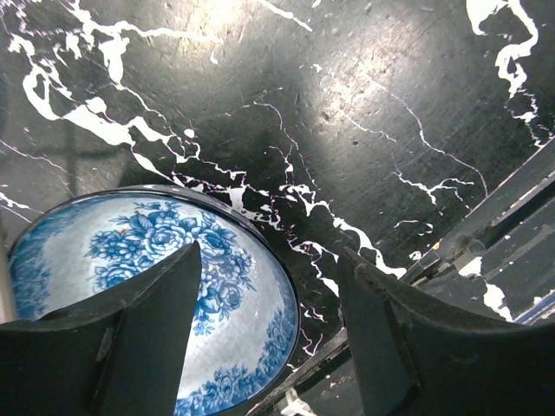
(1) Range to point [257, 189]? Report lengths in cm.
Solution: It's roughly 17.5 cm from the lens.
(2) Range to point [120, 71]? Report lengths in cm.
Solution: Depth: 15.0 cm.
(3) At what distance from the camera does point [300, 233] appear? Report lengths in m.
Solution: It's 0.187 m away.
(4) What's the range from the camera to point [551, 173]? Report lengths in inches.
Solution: Estimated at 7.2 in.
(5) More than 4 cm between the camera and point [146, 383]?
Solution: yes
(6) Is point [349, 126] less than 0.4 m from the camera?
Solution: yes
